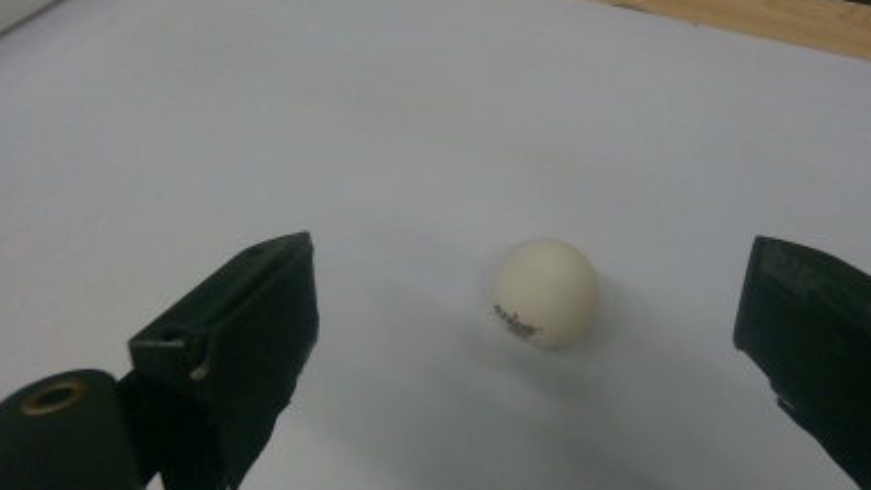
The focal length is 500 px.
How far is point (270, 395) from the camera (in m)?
0.074
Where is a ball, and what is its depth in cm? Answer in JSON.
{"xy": [546, 295], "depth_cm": 16.9}
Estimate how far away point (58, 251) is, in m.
0.234
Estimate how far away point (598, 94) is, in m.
0.276
